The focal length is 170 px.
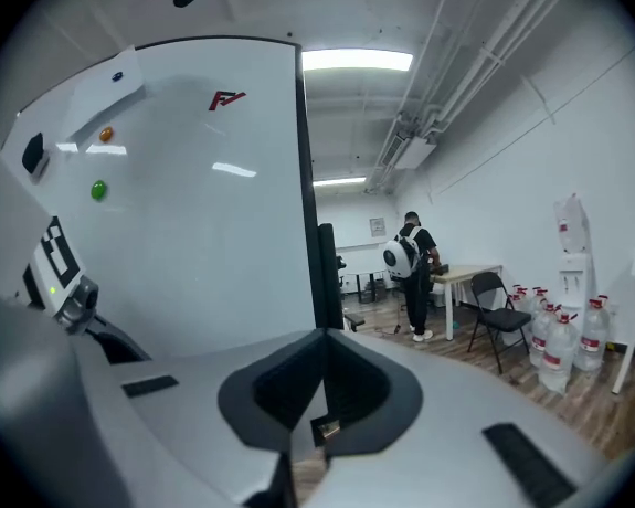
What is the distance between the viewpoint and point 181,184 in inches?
7.63

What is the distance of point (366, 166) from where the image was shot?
3818 mm

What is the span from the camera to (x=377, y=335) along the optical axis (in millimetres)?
2180

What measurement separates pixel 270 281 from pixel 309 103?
2.99 m

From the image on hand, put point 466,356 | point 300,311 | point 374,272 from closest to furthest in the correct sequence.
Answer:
point 300,311 → point 466,356 → point 374,272

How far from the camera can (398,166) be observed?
307.2 cm

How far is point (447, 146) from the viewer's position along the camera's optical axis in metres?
2.15

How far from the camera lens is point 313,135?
2.79m

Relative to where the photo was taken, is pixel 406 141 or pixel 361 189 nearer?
pixel 406 141

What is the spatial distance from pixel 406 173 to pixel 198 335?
16.205 feet

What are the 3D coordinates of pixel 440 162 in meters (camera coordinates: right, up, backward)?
(2.345, 1.750, -2.482)

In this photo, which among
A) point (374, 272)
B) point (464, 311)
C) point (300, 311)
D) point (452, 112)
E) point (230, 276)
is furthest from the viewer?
point (374, 272)

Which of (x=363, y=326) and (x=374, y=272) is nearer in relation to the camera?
(x=363, y=326)

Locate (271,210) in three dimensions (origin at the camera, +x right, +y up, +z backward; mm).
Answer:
(-69, 64, -237)

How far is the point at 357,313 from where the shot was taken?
332.8 cm

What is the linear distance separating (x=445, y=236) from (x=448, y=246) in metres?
0.21

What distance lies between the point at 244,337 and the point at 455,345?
2229mm

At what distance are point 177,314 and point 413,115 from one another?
3.50 meters

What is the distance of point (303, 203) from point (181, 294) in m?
0.21

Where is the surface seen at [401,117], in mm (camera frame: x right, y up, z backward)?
(1206, 1995, -1834)

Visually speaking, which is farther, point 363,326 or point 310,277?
point 363,326

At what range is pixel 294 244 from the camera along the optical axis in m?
0.24

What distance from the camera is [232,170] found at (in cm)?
22.1
